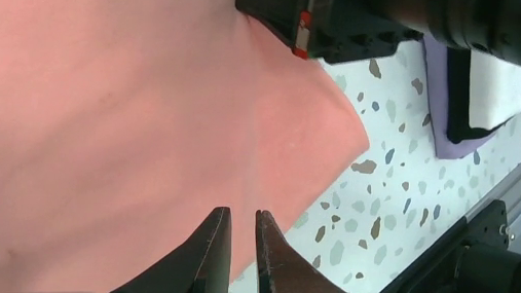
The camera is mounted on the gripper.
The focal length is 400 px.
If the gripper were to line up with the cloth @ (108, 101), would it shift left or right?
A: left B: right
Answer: A
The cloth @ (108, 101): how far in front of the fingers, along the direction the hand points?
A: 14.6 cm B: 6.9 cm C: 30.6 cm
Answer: B
